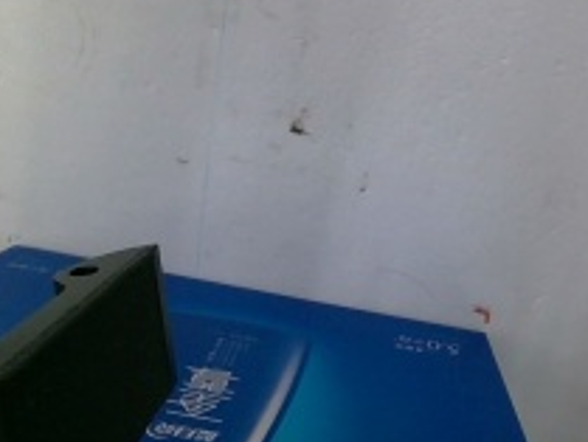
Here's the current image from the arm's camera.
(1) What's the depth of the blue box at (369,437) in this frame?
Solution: 21.1 centimeters
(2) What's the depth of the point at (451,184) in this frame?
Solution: 29.9 centimeters
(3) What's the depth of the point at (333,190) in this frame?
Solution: 30.6 centimeters
